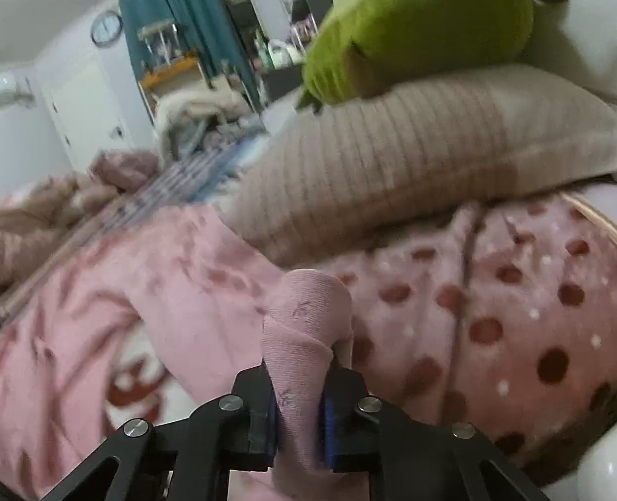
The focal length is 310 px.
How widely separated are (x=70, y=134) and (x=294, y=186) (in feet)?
13.413

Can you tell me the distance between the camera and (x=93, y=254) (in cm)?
48.0

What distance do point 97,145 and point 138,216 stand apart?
3223mm

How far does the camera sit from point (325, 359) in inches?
3.62

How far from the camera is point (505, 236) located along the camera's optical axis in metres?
0.176

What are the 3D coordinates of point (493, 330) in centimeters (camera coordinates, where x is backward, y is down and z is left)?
(-12.4, 3.7, -8.9)

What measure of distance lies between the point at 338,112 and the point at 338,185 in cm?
9.4

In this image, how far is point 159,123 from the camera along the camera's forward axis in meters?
1.695

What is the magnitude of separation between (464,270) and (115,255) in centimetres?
52.2

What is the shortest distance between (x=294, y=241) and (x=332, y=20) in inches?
10.85

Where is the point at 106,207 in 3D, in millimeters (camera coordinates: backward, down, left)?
(-1006, -180, 788)

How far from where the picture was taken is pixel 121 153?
3.508 ft

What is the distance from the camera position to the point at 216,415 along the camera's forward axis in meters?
0.070

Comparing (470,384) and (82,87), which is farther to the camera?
(82,87)

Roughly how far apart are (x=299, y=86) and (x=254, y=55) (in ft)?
5.727

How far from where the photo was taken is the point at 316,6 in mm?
1179

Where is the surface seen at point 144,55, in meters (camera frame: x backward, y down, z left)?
(-2.331, -2.036, 1.637)

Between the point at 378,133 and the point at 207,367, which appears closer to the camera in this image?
the point at 207,367

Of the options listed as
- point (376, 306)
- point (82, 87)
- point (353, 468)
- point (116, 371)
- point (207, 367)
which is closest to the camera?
point (353, 468)

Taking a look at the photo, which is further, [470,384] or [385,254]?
[385,254]

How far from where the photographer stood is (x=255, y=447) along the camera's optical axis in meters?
0.064

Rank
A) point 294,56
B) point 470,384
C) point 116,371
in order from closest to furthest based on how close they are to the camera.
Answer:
point 470,384
point 116,371
point 294,56

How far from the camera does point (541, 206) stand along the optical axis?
0.187m
